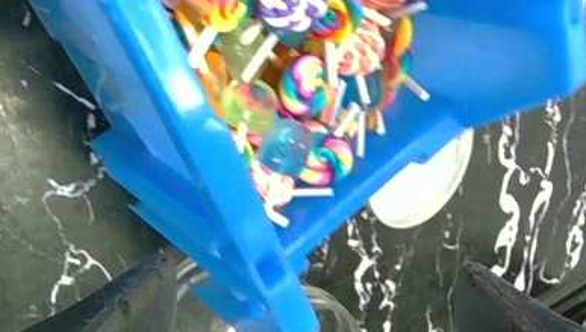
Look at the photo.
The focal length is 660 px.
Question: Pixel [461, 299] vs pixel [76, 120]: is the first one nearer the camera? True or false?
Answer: True.

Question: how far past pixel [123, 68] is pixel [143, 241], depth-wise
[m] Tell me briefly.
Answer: Depth difference is 0.098 m.

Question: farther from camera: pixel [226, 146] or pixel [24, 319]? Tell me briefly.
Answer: Looks like pixel [24, 319].

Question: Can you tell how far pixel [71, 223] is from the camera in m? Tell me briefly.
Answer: 0.257 m or so.

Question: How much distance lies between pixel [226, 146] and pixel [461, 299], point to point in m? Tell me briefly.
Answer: The distance is about 0.064 m.

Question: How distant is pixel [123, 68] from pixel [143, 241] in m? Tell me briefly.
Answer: Estimated: 0.116 m.

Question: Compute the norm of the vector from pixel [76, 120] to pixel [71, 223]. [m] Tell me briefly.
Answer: I get 0.041 m.

